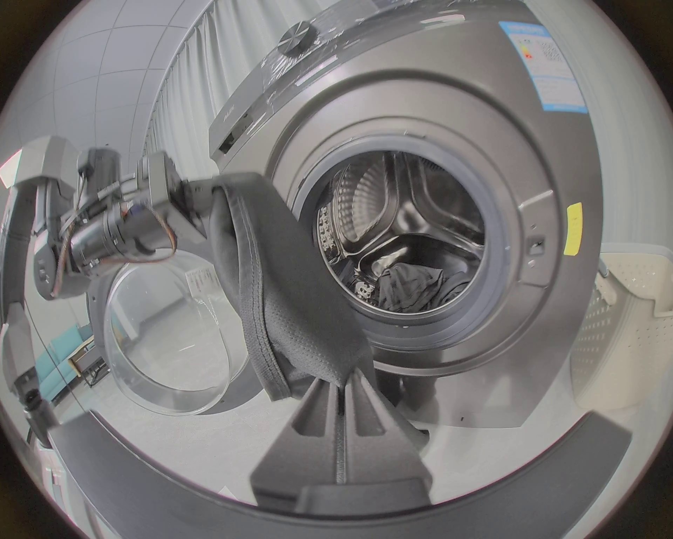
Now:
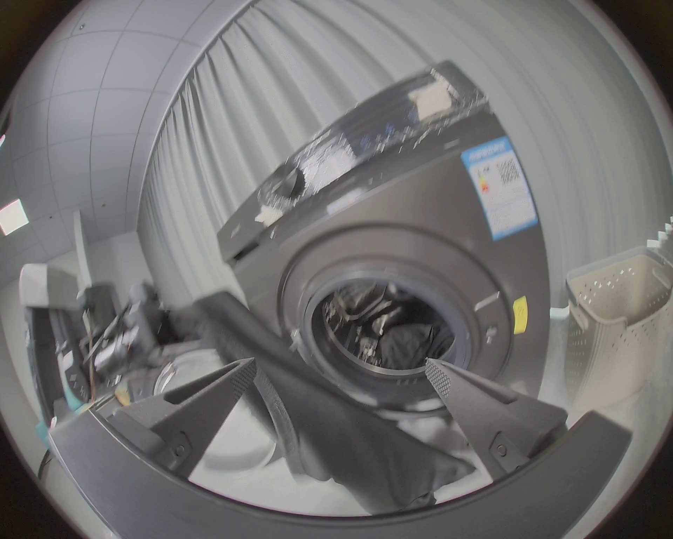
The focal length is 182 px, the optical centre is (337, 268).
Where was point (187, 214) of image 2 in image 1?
[191, 145]
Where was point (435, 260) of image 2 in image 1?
[474, 124]
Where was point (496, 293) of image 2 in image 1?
[548, 190]
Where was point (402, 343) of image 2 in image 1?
[407, 280]
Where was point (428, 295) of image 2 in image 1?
[462, 171]
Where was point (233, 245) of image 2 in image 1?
[224, 130]
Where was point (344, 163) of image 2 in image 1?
[367, 13]
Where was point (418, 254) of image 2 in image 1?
[451, 113]
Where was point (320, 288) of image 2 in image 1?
[319, 163]
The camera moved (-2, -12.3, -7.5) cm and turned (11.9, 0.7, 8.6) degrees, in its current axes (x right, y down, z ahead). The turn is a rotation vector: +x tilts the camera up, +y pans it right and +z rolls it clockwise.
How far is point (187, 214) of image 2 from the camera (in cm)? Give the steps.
In image 1: (191, 145)
Lens distortion: too large to triangulate
Depth ≈ 140.1 cm
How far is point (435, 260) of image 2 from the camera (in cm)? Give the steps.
In image 1: (474, 124)
Lens distortion: too large to triangulate
Depth ≈ 23.0 cm
